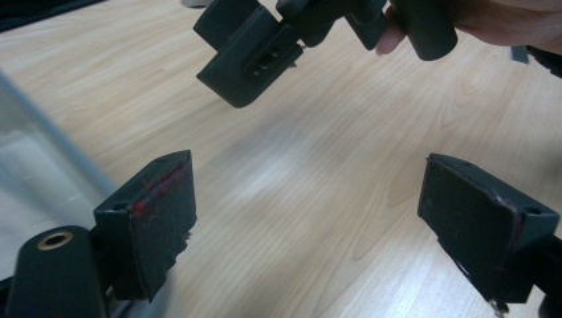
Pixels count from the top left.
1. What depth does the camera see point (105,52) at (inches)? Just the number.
13.5
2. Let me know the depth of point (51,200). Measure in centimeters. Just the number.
22.1
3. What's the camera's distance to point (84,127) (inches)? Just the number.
10.6
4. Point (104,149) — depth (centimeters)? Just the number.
25.6
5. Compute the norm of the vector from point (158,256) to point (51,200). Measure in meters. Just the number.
0.211
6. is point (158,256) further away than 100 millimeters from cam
no
